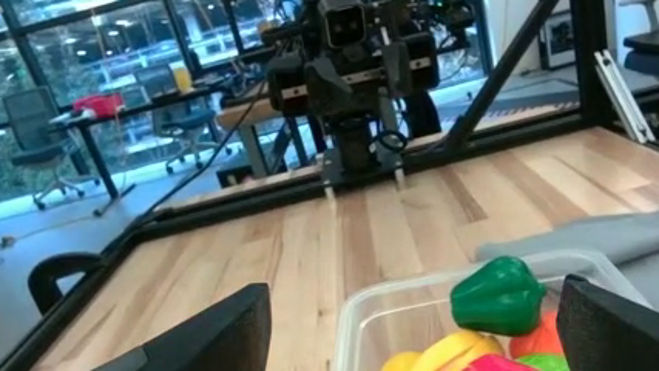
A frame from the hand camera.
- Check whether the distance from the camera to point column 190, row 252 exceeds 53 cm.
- yes
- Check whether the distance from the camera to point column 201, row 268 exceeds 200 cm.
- no
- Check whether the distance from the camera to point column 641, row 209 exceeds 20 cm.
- yes
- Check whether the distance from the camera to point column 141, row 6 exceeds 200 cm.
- yes
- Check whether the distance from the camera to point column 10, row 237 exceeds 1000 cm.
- no
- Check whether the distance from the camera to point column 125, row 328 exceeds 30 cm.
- yes
